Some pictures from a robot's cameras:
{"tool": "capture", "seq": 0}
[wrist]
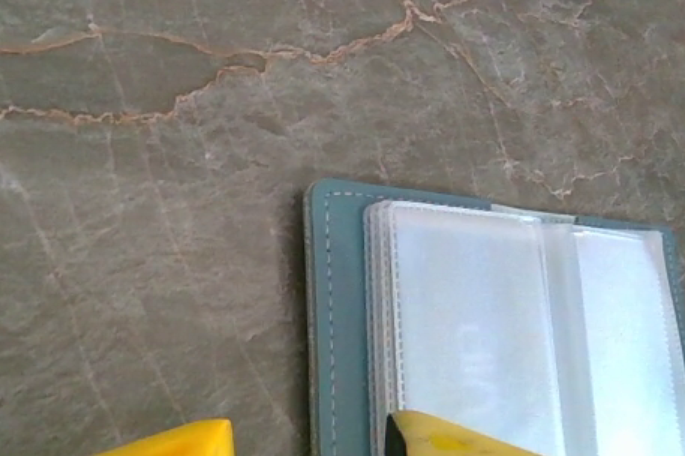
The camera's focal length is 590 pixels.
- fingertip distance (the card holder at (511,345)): 0.070 metres
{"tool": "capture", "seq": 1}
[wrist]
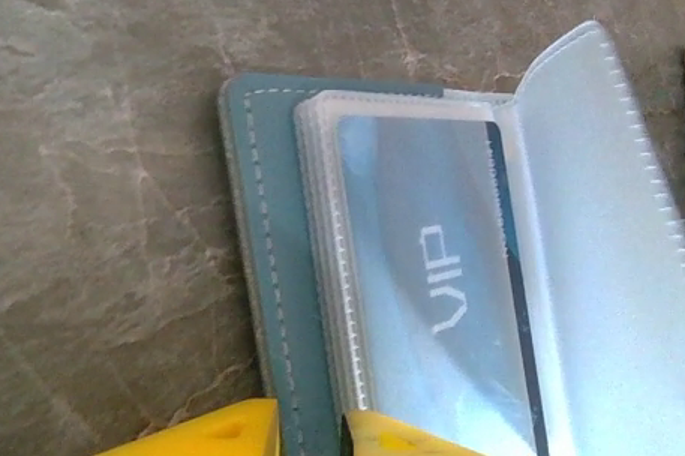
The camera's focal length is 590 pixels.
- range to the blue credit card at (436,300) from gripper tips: 0.038 metres
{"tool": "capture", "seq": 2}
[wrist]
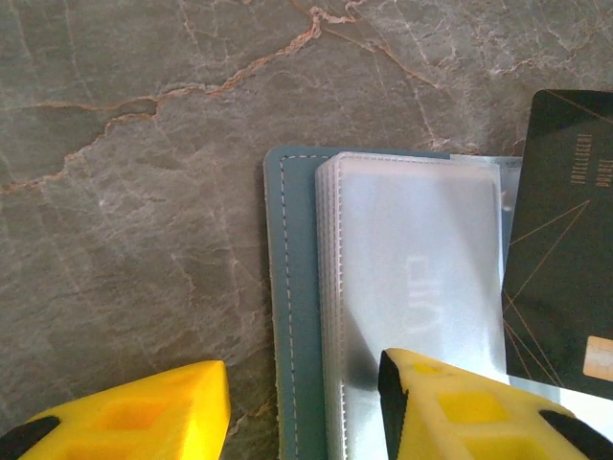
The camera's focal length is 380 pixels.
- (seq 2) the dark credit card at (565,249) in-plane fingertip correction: right: 0.073 metres, up: 0.021 metres
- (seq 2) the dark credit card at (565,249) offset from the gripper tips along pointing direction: 0.024 metres
